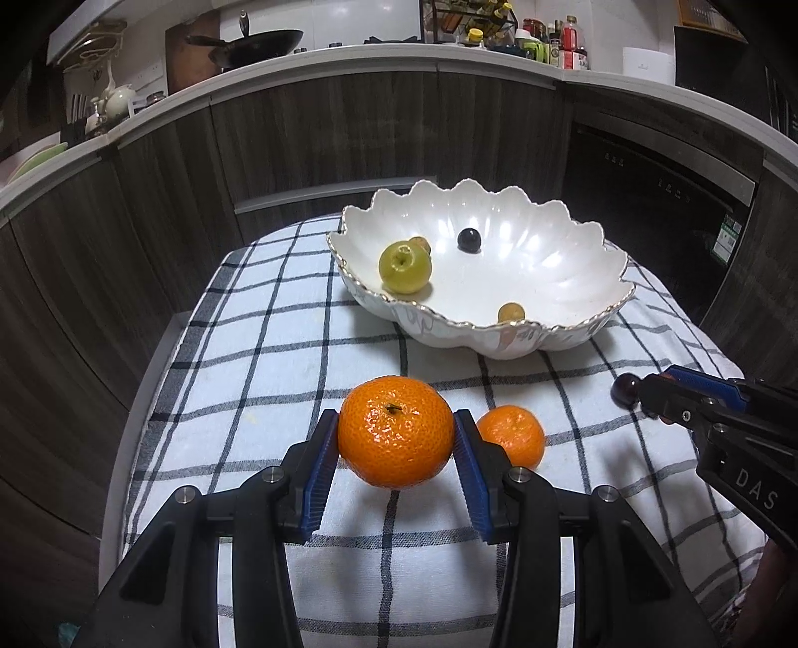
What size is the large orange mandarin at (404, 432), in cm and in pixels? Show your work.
Real size ≈ 4.3 cm
Endpoints: (337, 432), (453, 432)
Size in the image = 453 − 337 = 116 px
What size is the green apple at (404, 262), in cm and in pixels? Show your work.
Real size ≈ 4.8 cm
Endpoints: (404, 241), (404, 294)
Size in the image = 294 − 241 = 53 px
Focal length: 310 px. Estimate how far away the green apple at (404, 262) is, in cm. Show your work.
Depth = focal length × real size ÷ size in the image = 310 × 4.8 ÷ 53 = 28.1 cm
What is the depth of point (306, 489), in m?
0.073
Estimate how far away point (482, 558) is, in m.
0.131
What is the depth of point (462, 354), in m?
0.241
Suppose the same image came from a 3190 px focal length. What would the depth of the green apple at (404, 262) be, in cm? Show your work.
Depth = focal length × real size ÷ size in the image = 3190 × 4.8 ÷ 53 = 288.9 cm
